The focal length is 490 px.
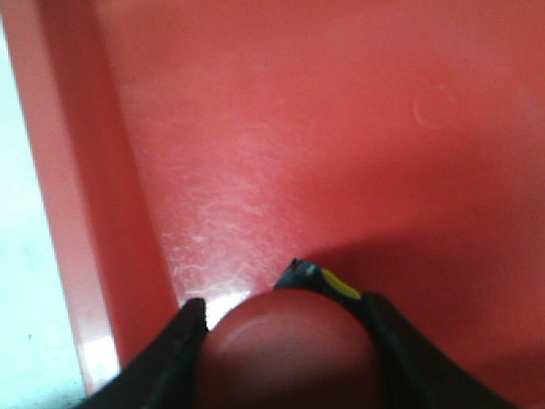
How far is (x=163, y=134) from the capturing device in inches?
7.58

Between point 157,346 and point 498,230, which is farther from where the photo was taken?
point 498,230

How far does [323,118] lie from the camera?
0.193 metres

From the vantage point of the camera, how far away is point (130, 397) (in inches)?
2.94

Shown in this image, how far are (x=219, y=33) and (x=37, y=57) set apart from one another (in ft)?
0.224

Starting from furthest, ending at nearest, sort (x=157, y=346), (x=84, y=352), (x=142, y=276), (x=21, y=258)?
(x=21, y=258)
(x=142, y=276)
(x=84, y=352)
(x=157, y=346)

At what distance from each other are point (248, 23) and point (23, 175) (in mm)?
107

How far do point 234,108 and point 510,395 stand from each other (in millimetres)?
143

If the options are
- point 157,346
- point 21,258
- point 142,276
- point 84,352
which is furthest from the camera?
point 21,258

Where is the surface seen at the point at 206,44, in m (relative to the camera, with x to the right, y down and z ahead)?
(-0.026, -0.064, 0.199)

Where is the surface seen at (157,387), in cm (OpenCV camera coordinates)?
(-1.8, 2.8, 7.7)

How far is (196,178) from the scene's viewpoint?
0.622 ft

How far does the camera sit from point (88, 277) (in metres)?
0.156

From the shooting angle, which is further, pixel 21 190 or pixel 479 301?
pixel 21 190

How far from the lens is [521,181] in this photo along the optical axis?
0.179m

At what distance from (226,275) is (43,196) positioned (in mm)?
67

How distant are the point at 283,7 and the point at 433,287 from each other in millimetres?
124

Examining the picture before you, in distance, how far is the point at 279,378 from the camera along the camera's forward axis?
85 mm

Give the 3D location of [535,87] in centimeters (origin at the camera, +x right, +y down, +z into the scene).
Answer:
(9.8, -4.3, 18.3)

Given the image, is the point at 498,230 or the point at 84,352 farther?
the point at 498,230

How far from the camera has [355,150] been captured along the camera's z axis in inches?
7.46

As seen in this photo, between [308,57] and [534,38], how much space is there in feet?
0.280

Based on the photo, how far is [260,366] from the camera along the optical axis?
86mm
